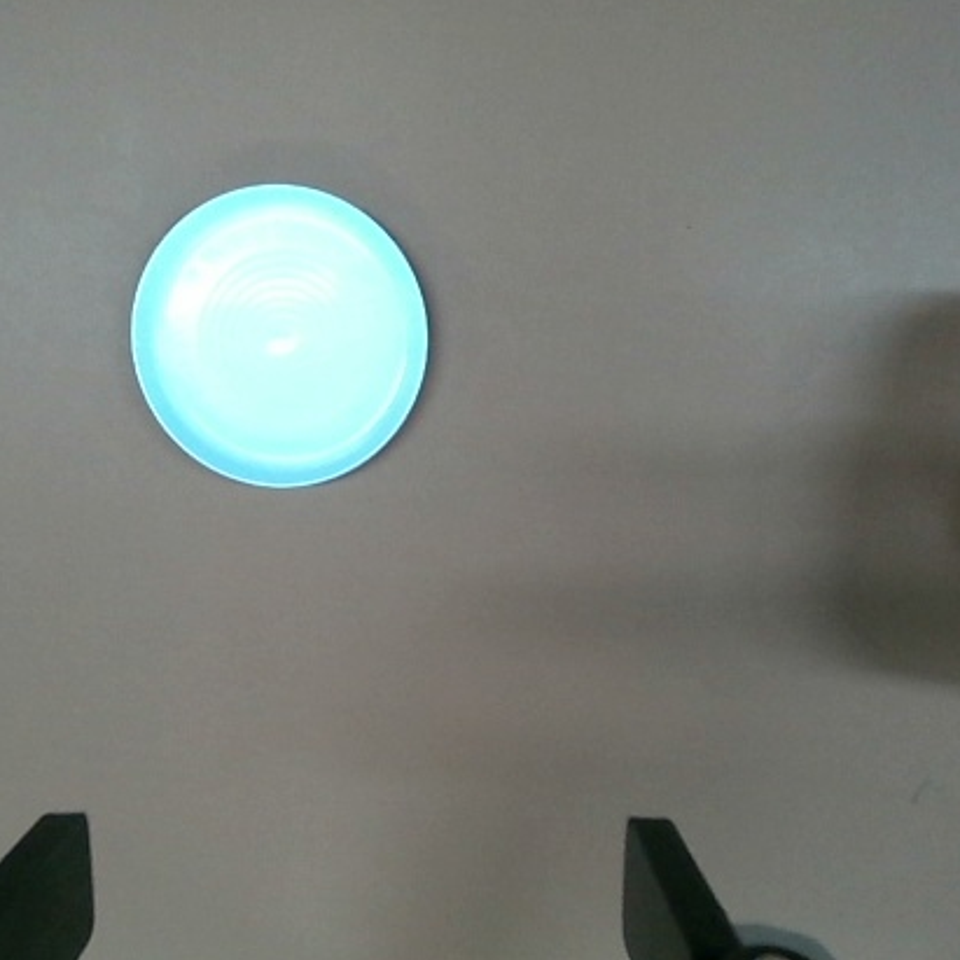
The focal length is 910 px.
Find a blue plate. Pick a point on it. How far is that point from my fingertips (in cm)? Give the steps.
Where the fingertips would meet: pixel (356, 868), depth: about 16.4 cm
Blue plate: pixel (279, 316), depth: about 56.8 cm
Ahead = object depth - fingertip depth = 56.8 - 16.4 = 40.4 cm
Right of the fingertips: about -7.4 cm
Down from the fingertips: about -19.4 cm
Straight-line distance = sqrt(ahead^2 + right^2 + down^2) = sqrt(40.4^2 + (-7.4)^2 + (-19.4)^2) = 45.4 cm
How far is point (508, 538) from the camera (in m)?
0.599
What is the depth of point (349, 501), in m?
0.596
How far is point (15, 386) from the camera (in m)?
0.587
